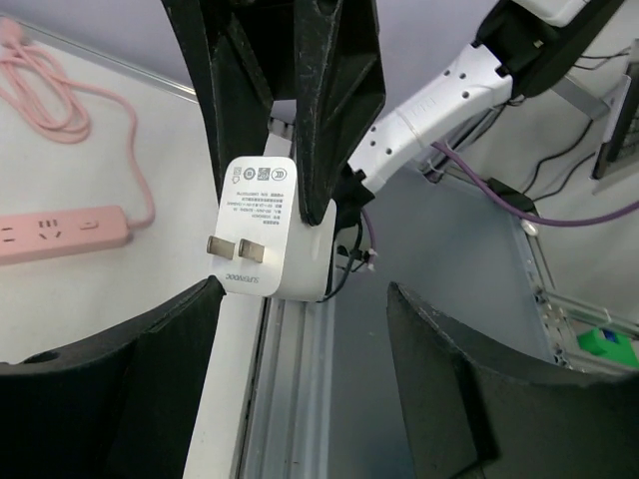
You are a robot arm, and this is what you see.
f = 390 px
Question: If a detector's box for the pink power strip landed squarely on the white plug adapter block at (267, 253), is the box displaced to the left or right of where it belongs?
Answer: right

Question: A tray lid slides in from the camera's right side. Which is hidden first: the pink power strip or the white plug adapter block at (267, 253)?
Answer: the white plug adapter block

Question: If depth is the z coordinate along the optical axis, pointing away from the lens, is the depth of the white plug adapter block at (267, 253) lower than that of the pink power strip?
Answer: yes

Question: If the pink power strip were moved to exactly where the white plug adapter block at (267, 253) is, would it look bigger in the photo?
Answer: yes

